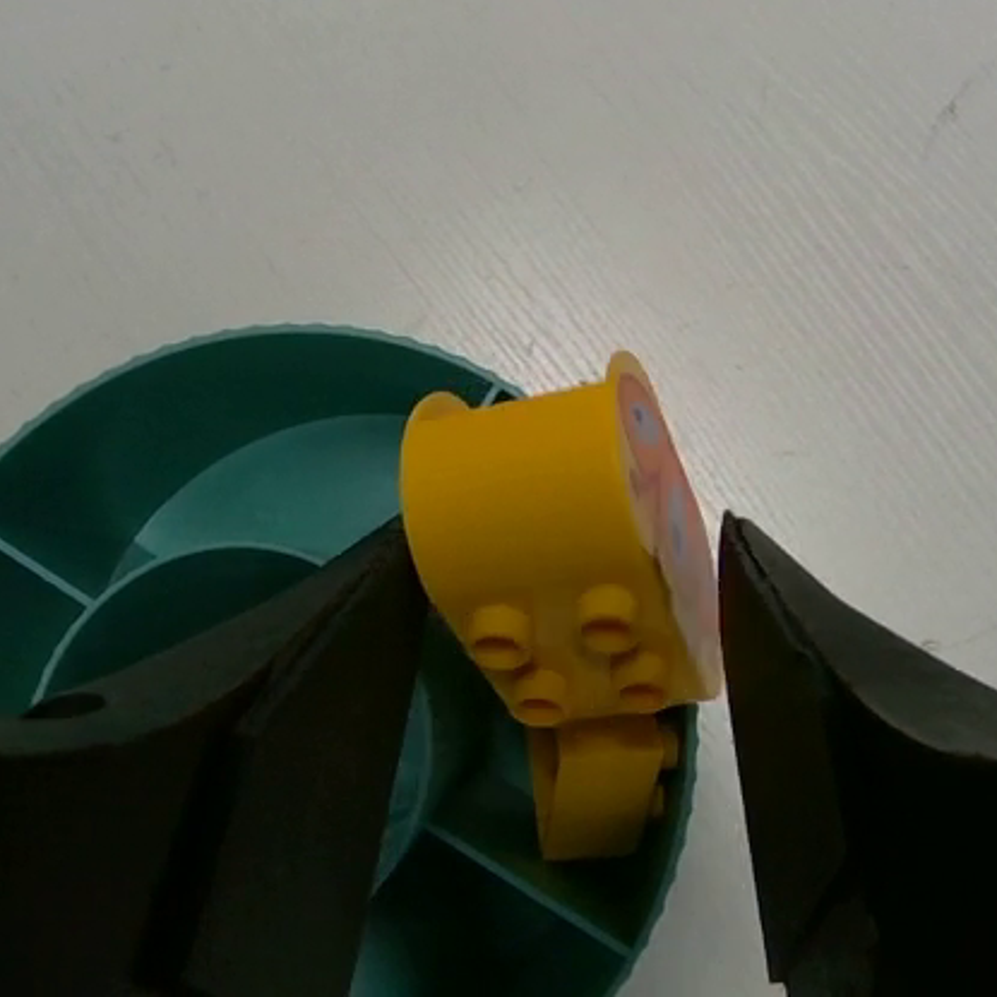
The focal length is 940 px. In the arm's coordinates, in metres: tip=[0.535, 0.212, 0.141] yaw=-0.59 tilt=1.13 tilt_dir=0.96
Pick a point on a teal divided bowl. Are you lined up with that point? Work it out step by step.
Teal divided bowl: at (190, 481)
Going straight down, the gripper lands at: (571, 539)
Error right in the picture ≈ -0.084 m
Error up in the picture ≈ 0.020 m
Picture right, in the arm's axes = (cos(yaw), sin(yaw)) = (cos(-0.59), sin(-0.59)) = (0.831, -0.556)
Picture up, in the arm's axes = (-sin(yaw), cos(yaw)) = (0.556, 0.831)
Move = error right · picture right + error up · picture up = -0.084 · (0.831, -0.556) + 0.020 · (0.556, 0.831) = (-0.059, 0.063) m
New position = tip + move = (0.535, 0.212) + (-0.059, 0.063) = (0.476, 0.275) m
Length of the move = √((-0.059)² + 0.063²) = 0.086 m
Lined up (within 0.02 m)? 0.086 ≥ 0.02, so no
